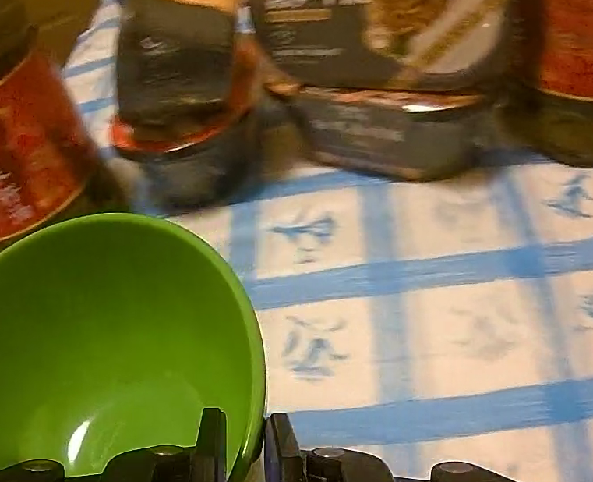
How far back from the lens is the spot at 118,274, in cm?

Approx. 19.6 cm

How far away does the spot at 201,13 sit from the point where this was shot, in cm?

Approx. 41.5 cm

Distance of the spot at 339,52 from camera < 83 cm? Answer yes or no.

Yes

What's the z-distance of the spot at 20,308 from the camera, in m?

Approx. 0.195 m

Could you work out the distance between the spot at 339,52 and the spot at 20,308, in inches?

Approx. 12.9 in

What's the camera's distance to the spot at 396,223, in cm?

Approx. 46.6 cm

